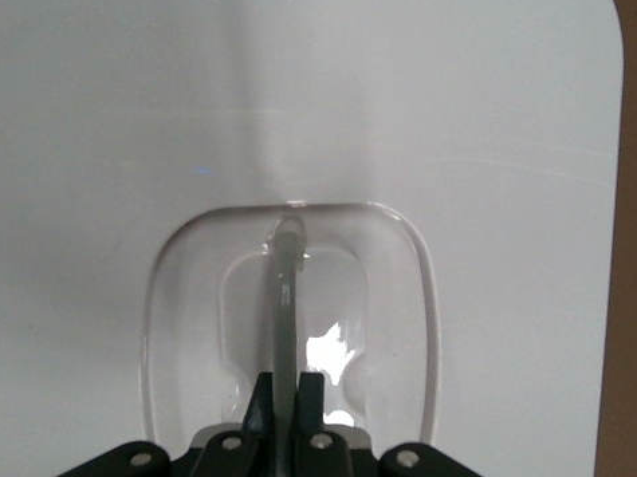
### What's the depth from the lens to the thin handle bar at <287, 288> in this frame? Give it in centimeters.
15.5

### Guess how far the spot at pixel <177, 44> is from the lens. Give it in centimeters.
15.0

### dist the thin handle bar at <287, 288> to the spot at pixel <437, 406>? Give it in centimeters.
6.7

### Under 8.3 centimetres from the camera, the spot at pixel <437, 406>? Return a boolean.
False

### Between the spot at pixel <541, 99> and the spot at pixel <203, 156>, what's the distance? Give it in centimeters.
10.5

